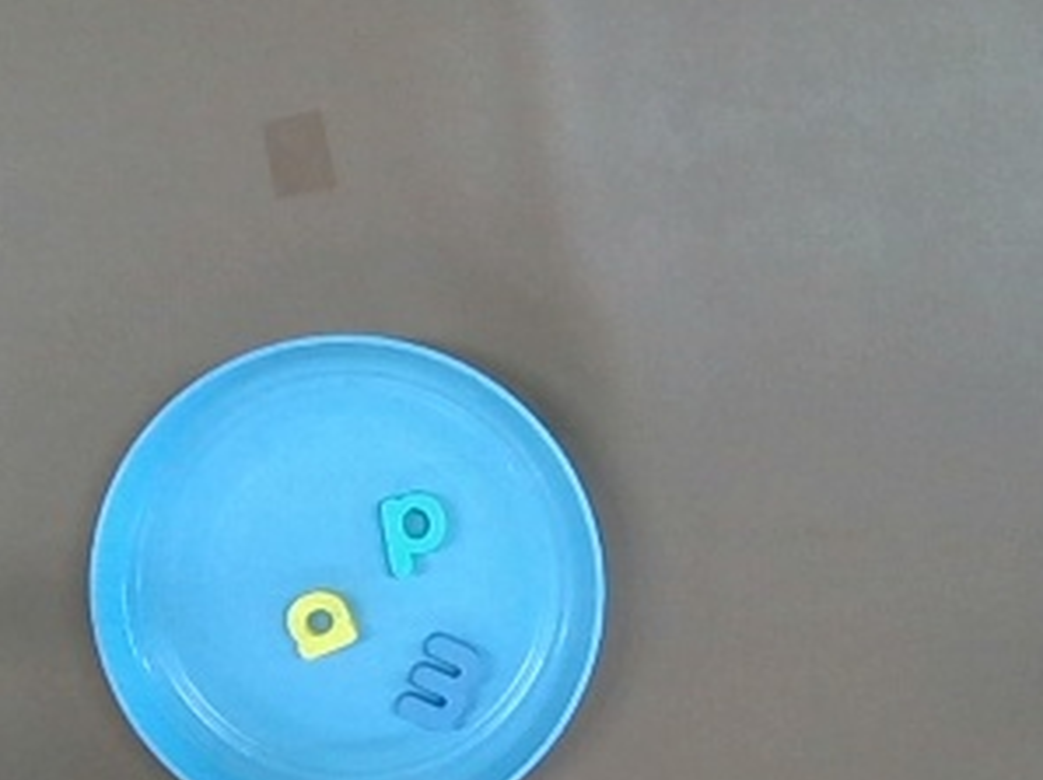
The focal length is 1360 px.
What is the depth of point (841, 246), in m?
0.527
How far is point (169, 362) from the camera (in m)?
0.535
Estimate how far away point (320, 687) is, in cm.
54.5
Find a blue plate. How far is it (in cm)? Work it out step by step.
Location: (348, 592)
Edge pixels: (92, 589), (603, 589)
Size in the image = 603 - 92 = 511 px
True size ~ 19.8 cm
Depth = focal length * true size / size in the image = 1360 * 19.8 / 511 = 52.7 cm
